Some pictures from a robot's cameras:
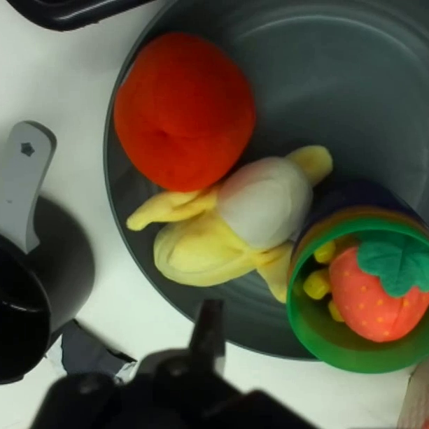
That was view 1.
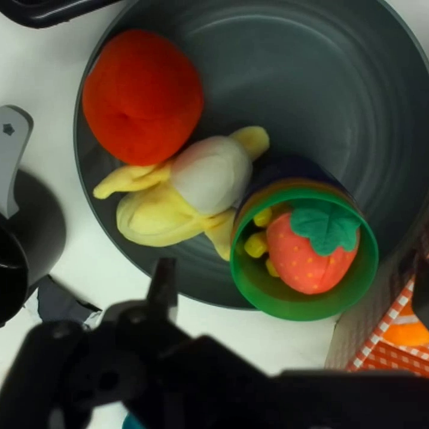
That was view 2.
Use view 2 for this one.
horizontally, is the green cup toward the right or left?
Right.

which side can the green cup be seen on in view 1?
Right.

